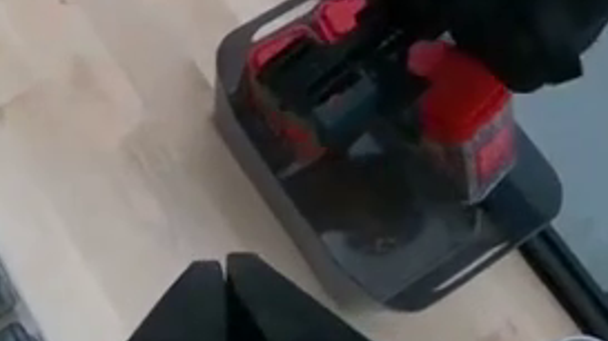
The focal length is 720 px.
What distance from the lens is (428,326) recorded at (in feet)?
1.643

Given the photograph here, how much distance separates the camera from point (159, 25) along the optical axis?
518 millimetres

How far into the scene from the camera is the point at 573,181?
1.541 metres

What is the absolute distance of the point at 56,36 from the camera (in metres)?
0.496

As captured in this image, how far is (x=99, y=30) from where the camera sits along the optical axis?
505 mm

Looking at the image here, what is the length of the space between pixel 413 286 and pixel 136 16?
268 millimetres

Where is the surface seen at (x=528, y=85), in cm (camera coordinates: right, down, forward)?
(8.9, -3.5, 31.8)

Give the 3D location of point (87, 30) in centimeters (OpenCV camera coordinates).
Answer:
(-15.6, -10.2, 50.3)

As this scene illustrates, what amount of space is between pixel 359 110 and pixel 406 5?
0.164 ft

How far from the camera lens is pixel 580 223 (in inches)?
59.71

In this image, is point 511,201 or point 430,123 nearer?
point 430,123

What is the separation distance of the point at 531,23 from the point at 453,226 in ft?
0.588

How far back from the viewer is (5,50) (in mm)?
484

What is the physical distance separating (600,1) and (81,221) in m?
0.320

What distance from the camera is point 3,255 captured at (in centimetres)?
44.2

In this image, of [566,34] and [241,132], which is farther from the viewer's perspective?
[241,132]

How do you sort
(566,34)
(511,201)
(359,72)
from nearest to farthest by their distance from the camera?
(566,34) < (359,72) < (511,201)

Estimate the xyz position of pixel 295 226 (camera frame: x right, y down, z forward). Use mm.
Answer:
(-8, 35, 468)

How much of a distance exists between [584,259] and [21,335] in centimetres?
132.3

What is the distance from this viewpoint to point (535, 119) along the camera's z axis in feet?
5.143

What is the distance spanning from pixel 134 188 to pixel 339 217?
0.138 meters

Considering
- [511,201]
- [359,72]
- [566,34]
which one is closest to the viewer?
[566,34]

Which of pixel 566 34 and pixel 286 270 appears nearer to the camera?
pixel 566 34
